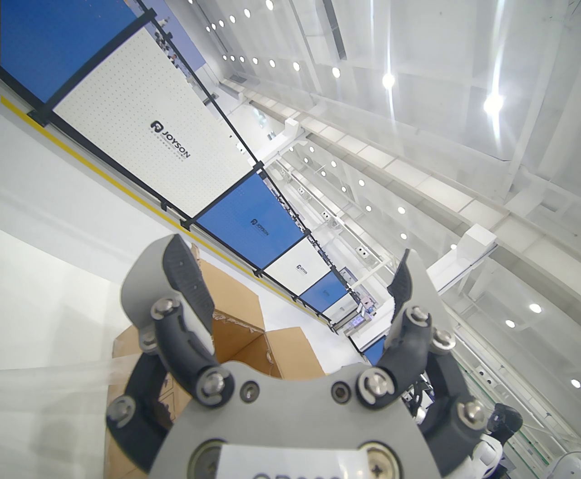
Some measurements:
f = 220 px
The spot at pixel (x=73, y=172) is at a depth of 1.5 metres.
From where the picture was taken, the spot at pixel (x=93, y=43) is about 1.4 metres away.
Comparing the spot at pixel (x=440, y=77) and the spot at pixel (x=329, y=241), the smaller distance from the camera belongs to the spot at pixel (x=440, y=77).
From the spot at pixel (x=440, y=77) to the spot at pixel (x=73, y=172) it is 9.1 metres.
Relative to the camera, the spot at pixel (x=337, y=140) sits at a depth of 9.9 metres.
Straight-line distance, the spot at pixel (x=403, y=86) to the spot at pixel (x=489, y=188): 4.8 metres.
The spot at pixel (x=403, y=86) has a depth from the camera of 7.4 metres.
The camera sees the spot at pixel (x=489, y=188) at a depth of 7.5 metres.
